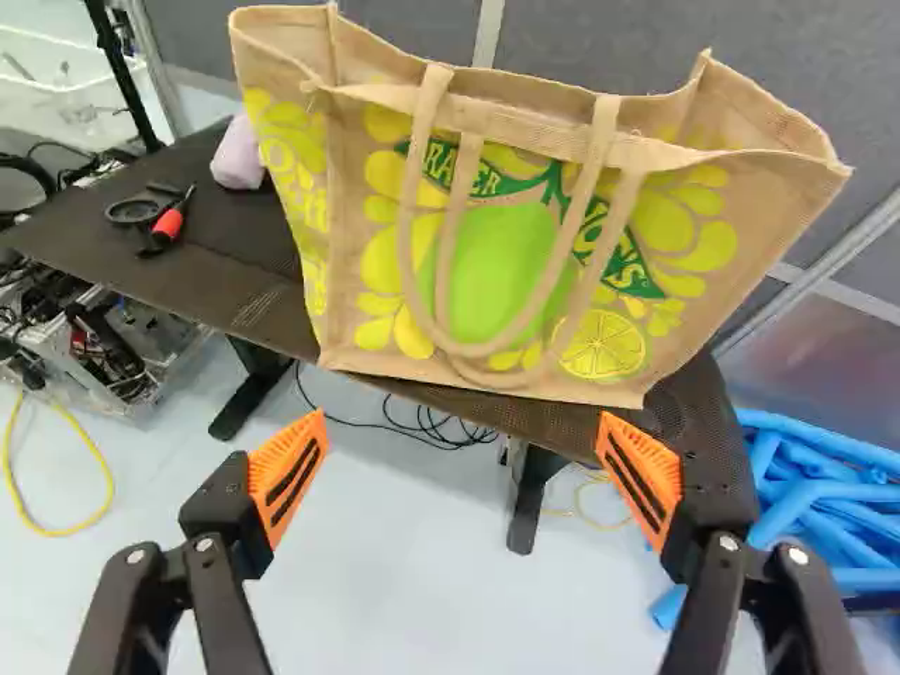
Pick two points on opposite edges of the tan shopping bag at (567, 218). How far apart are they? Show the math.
Real size ≈ 48.4 cm
Endpoints: (274, 184), (791, 244)
Size in the image = √((791 − 274)² + (244 − 184)²) = 520 px
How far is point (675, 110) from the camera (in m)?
0.30
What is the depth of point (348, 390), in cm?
112.9
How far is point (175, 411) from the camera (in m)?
0.99
